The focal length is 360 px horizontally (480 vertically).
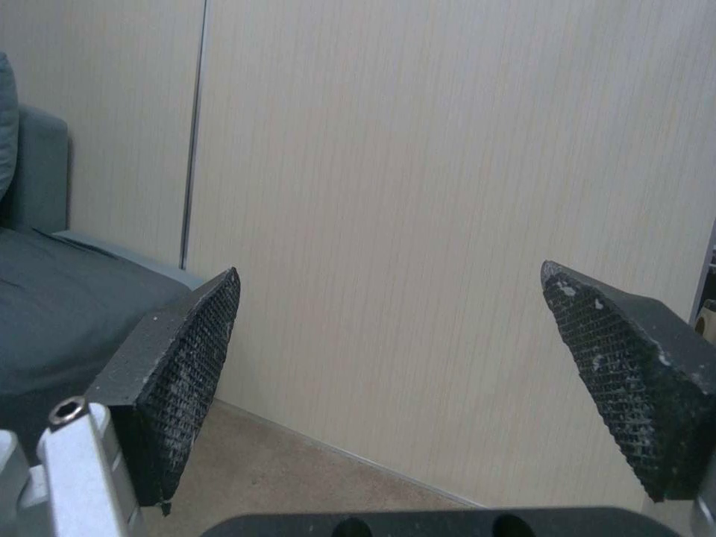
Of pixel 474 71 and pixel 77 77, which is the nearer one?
pixel 474 71

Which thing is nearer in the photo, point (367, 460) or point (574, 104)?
point (574, 104)

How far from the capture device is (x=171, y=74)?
1033 mm

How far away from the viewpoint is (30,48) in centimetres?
111.2

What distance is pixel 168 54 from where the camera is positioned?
102.7 cm

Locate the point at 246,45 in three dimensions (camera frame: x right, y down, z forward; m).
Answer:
(-0.302, -0.460, 0.979)

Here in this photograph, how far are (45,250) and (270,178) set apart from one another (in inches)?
23.42

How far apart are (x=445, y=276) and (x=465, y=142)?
256 millimetres

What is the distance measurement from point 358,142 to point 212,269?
1.699 feet

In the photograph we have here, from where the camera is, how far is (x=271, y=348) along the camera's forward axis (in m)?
1.065

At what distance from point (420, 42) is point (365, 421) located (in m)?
0.771

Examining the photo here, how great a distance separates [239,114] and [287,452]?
2.354ft

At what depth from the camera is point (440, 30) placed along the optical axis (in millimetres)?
870

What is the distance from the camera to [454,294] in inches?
36.97

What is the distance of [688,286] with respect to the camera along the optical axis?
2.617 ft

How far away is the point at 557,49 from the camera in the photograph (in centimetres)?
81.9

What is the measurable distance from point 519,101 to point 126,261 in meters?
1.080

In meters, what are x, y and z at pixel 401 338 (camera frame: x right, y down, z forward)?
(0.118, 0.137, 0.984)

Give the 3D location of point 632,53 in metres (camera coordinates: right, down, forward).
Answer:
(0.600, -0.358, 0.782)

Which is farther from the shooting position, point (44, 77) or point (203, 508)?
point (44, 77)

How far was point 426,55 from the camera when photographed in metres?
0.884
